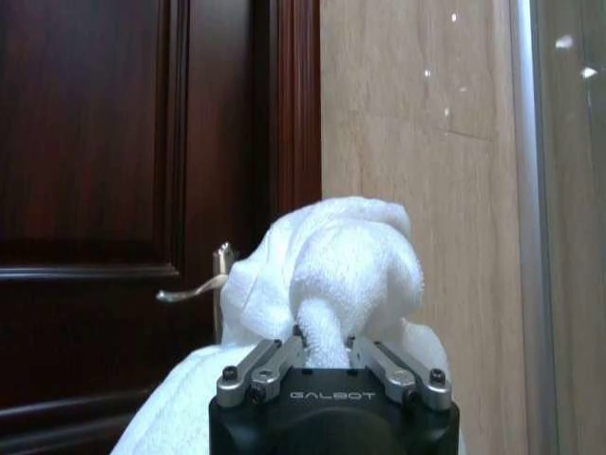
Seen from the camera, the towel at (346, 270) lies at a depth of 17.6 cm.
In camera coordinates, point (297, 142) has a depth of 47.0 cm.
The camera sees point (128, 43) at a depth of 49.7 cm.
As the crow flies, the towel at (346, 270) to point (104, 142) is 45.8 cm.
